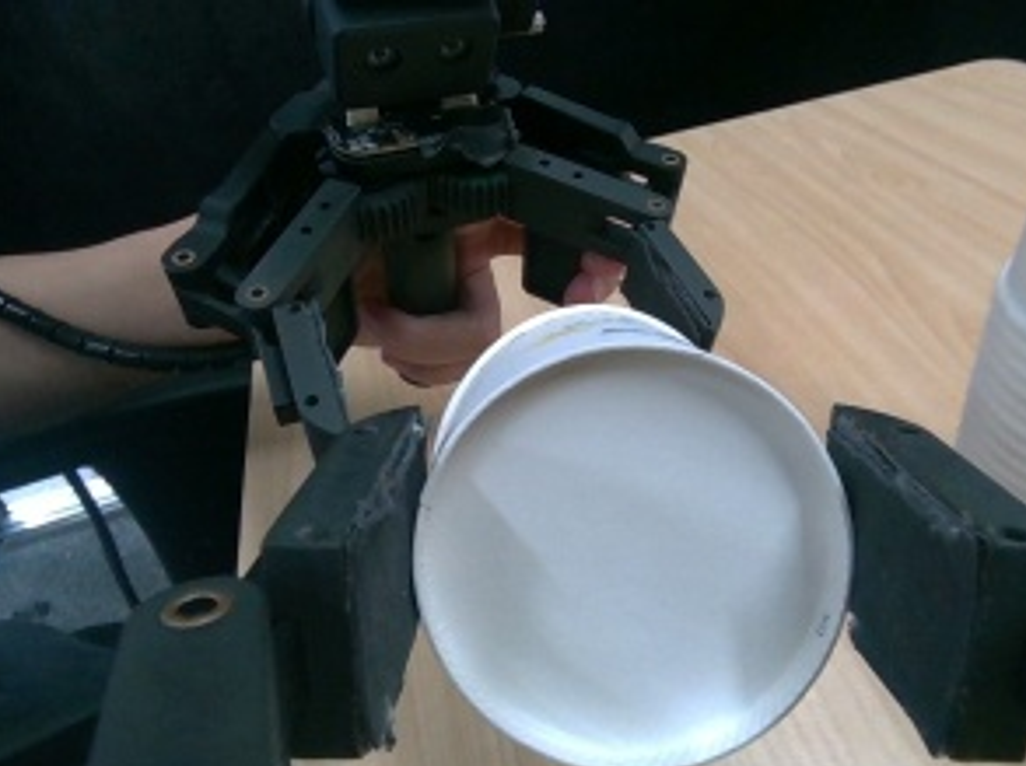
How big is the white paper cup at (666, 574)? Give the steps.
Actual span ~ 5.1 cm
Endpoints: (437, 452), (823, 658)
Span in the image = sqrt((823 - 437)**2 + (658 - 452)**2) = 438 px
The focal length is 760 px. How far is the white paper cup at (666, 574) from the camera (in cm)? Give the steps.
Distance = focal length * actual span / span in the image = 760 * 5.1 / 438 = 8.8 cm
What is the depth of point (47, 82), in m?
0.80
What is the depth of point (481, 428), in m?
0.09
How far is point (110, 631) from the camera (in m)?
0.38
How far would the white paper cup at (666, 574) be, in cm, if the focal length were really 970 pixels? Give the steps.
Distance = focal length * actual span / span in the image = 970 * 5.1 / 438 = 11.3 cm
